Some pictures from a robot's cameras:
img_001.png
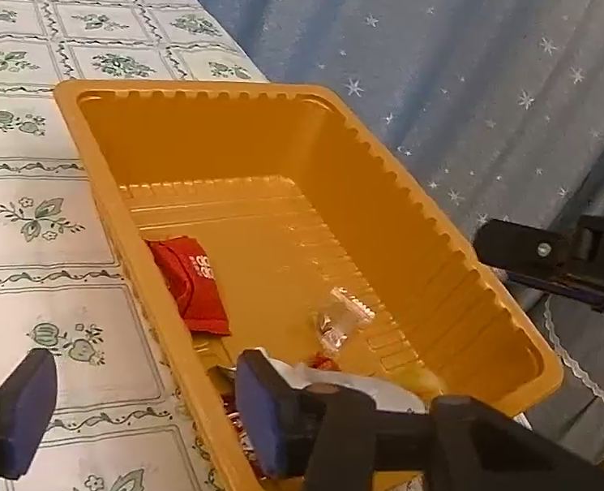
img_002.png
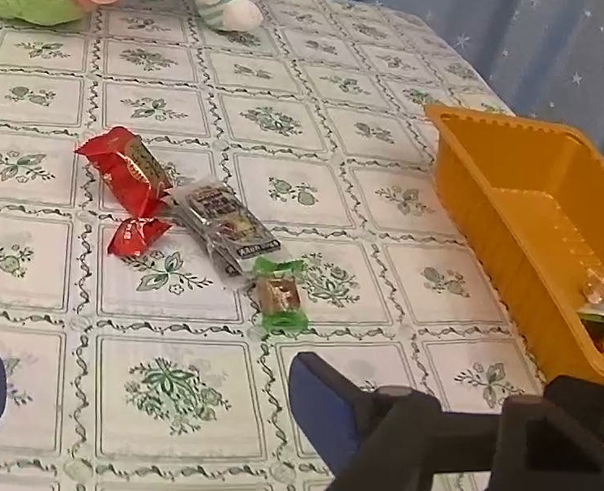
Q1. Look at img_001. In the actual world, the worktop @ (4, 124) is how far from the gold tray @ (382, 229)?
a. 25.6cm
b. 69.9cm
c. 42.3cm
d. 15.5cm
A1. a

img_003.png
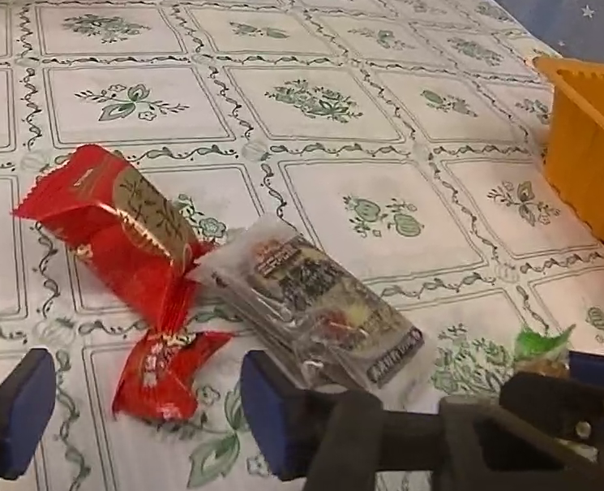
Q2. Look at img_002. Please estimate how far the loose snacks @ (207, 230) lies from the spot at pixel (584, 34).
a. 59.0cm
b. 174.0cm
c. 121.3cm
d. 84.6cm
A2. d

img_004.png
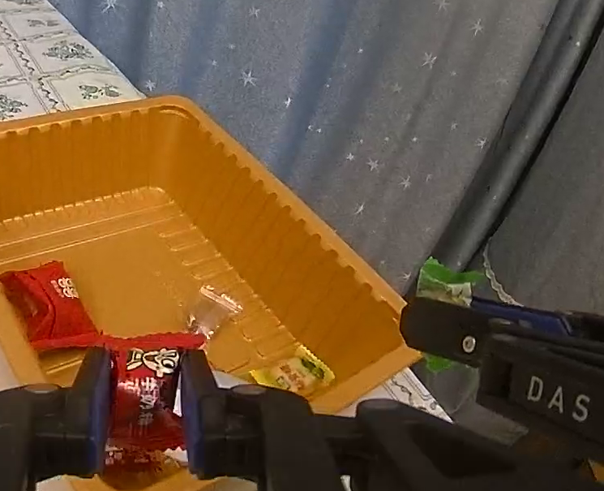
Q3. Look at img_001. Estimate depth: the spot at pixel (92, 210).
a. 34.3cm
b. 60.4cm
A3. a

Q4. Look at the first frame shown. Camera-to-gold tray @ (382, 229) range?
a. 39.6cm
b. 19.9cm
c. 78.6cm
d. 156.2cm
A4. a

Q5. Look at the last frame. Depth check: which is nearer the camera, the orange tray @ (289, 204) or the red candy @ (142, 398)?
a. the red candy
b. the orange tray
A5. a

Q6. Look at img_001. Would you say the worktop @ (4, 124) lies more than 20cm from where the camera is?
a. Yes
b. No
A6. a

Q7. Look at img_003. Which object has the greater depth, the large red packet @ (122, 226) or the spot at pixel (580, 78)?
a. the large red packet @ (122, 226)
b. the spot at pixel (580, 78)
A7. b

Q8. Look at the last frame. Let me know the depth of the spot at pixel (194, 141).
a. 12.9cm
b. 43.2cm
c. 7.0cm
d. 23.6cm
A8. b

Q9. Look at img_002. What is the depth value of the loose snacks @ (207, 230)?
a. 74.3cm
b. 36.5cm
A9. b

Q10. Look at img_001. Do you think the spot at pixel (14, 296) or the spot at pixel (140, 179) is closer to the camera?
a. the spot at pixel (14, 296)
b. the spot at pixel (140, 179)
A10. a

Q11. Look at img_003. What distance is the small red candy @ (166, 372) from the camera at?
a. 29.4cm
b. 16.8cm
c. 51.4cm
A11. b

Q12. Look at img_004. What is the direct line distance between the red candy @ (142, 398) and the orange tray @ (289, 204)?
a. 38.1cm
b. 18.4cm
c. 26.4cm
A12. c

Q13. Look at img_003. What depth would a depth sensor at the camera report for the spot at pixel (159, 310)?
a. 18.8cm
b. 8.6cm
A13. a

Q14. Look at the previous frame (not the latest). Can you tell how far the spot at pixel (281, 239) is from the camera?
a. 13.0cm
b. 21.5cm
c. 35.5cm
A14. b

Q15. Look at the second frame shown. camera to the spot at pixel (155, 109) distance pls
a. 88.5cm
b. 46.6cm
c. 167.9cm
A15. b

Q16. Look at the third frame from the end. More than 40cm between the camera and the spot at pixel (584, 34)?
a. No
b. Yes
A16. b

